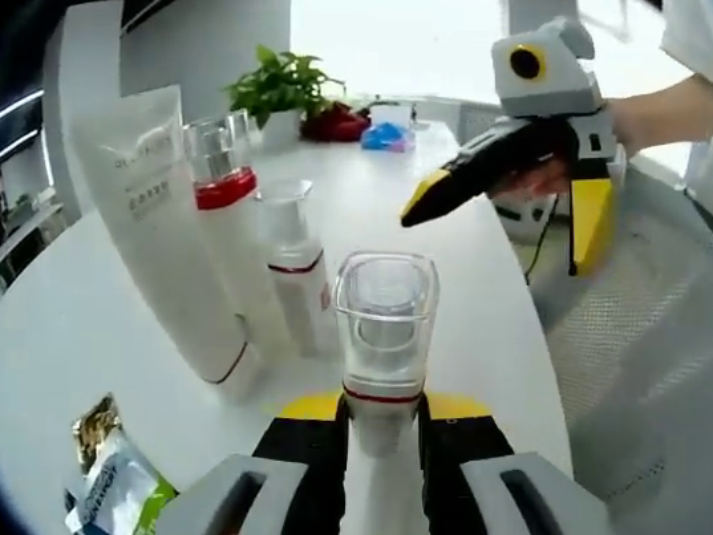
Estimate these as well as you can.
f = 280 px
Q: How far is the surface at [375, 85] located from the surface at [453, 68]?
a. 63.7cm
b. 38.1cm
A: a.
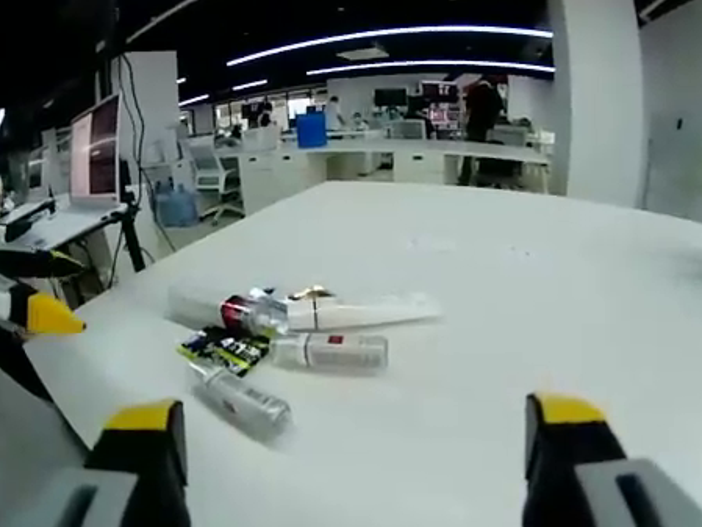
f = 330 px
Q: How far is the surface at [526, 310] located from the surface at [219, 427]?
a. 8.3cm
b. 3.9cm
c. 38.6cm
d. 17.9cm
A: c.
